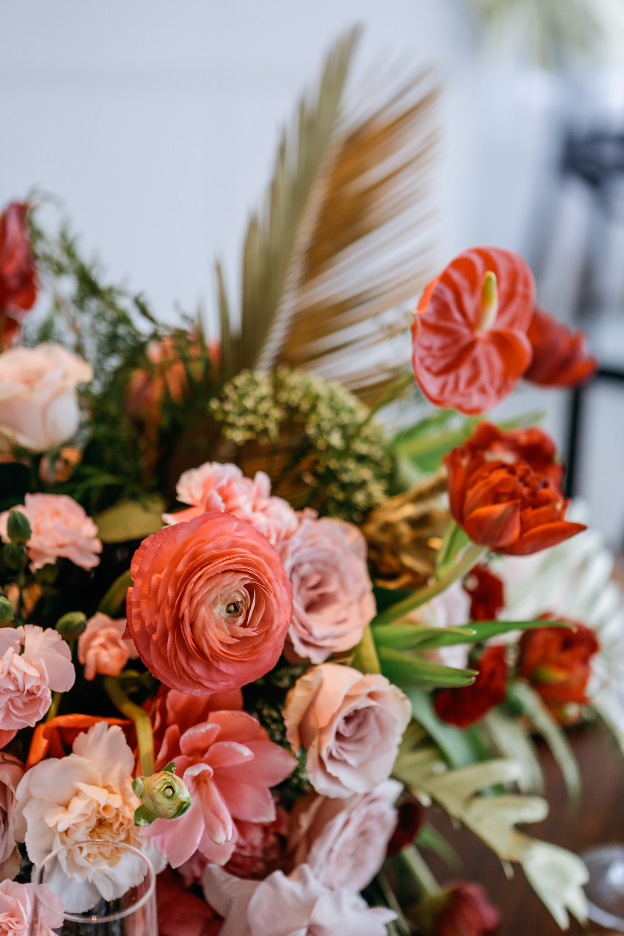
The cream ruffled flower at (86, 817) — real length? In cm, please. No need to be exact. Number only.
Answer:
7
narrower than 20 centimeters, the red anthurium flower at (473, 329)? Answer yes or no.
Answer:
yes
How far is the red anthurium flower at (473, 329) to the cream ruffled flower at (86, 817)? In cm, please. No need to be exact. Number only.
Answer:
28
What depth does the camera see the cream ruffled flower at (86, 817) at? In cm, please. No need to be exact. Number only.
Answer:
47
